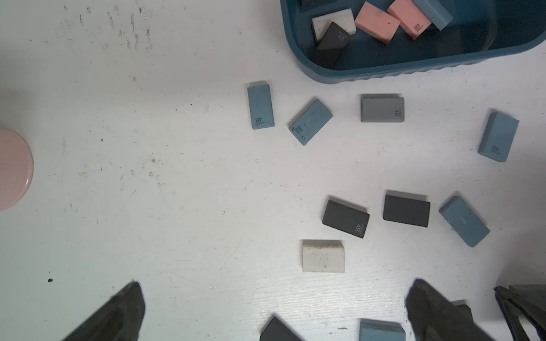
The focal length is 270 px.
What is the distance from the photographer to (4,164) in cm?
28.3

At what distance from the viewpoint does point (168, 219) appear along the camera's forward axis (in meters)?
0.31

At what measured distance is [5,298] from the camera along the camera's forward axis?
321 millimetres

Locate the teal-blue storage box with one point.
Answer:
[394,75]

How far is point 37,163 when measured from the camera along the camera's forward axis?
0.32 metres

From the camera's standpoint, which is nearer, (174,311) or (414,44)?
(414,44)

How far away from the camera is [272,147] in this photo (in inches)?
11.70

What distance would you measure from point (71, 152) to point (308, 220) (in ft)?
0.93

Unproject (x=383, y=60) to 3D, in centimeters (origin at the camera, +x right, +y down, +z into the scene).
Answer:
(12.2, -11.4, 28.3)

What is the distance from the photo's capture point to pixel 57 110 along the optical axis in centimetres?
31.2

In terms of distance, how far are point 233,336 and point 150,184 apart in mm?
180

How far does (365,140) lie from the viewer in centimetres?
29.0

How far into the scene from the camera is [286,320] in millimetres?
301

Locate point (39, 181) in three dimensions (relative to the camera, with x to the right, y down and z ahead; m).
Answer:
(-0.270, 0.011, 0.316)

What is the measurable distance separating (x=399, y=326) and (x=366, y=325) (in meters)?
0.04

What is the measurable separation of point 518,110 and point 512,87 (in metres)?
0.02
